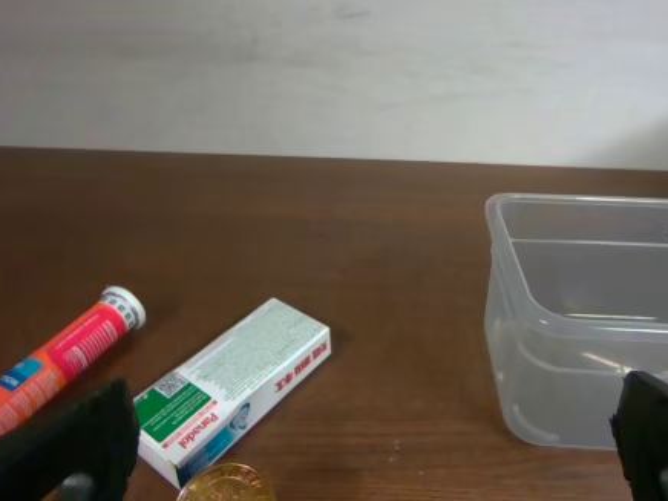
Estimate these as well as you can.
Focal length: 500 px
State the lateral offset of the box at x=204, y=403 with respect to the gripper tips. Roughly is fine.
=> left 10 cm
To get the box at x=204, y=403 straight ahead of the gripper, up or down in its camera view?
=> down
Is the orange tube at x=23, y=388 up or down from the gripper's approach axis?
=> down
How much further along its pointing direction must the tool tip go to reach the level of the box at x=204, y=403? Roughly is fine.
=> 13 cm
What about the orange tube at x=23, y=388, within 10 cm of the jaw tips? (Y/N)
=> N
